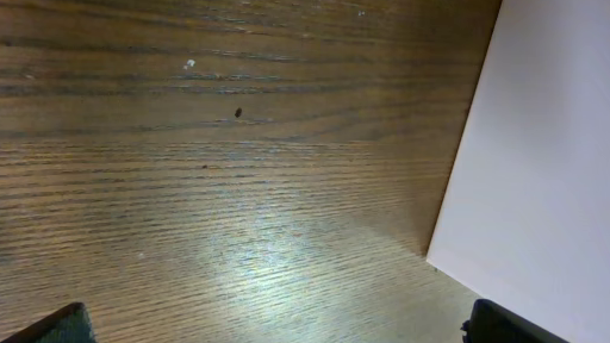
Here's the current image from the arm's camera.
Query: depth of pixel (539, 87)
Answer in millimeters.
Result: 166 mm
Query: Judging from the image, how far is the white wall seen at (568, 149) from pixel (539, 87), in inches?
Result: 1.1 in
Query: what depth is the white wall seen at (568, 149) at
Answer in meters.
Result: 0.158 m
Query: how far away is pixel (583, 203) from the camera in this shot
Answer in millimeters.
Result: 155 mm
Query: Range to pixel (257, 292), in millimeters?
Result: 154 mm
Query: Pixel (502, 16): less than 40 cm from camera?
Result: yes
